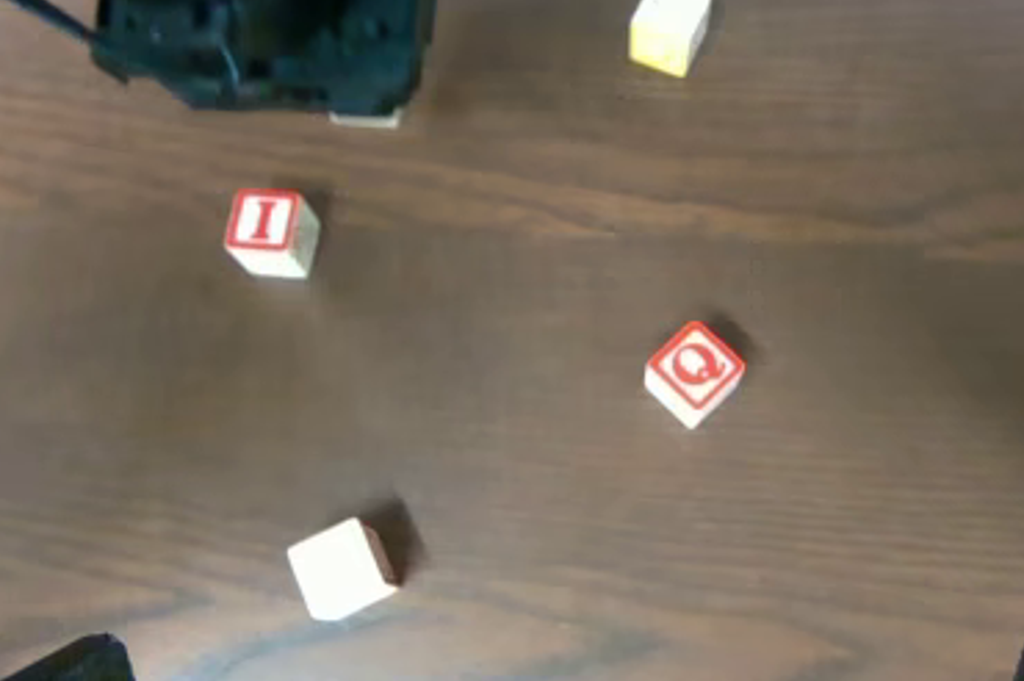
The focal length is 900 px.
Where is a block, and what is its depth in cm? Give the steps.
Location: (696, 366)
Edges: (664, 403), (723, 344)
Apparent size = sqrt((723 - 664)^2 + (403 - 344)^2) = 83 px
Real size: about 3.5 cm
Depth = focal length * real size / apparent size = 900 * 3.5 / 83 = 38.0 cm
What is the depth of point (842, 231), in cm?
41.9
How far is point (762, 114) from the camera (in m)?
0.44
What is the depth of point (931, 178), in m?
0.42
